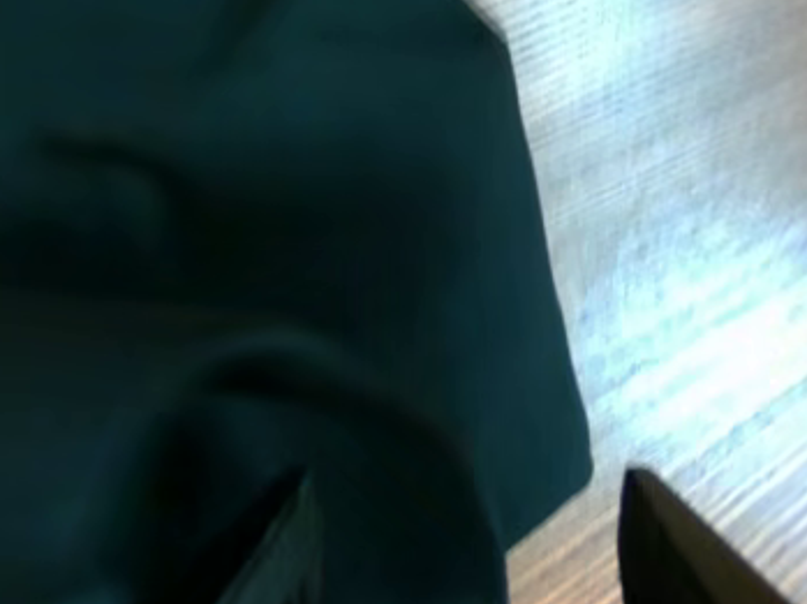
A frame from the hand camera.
Query: How far forward, along the gripper's axis, is the dark fabric at 142,274 from the tips of the jaws?
Result: approx. 0.065 m
Query: am i left of the dark fabric at 142,274
Result: no
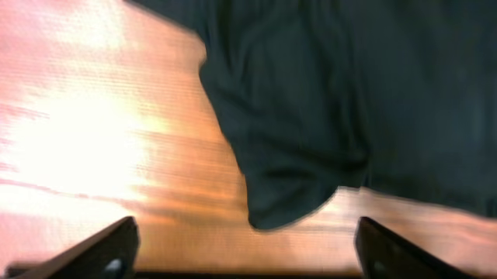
Query: How far forward, along the gripper's axis, is the dark fabric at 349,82 from the tips of the jaws?
Result: approx. 0.196 m
Query: am i left of the dark fabric
Result: yes
